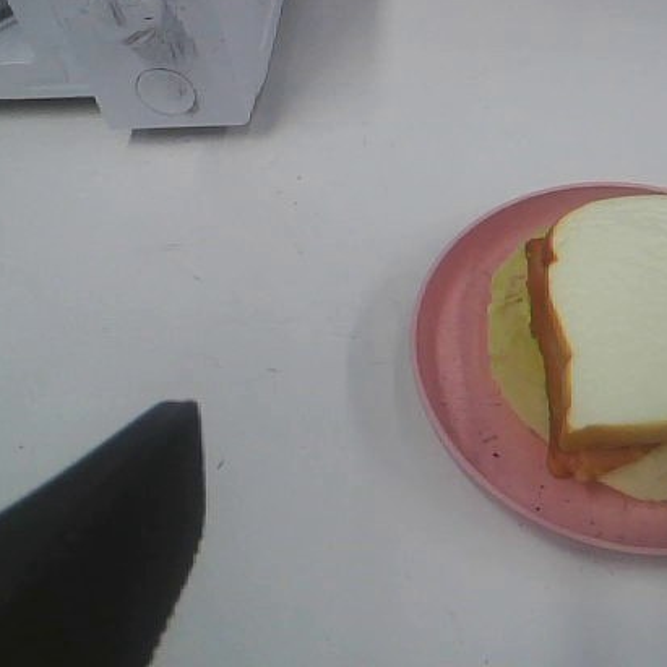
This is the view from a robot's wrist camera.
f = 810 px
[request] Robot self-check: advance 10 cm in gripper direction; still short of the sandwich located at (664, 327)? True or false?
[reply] True.
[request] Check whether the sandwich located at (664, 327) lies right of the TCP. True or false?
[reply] True.
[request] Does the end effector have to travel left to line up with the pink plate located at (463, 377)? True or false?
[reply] False.
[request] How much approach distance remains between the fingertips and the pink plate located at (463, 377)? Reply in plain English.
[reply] The approach-axis offset between the TCP and the pink plate located at (463, 377) is 25.3 cm.
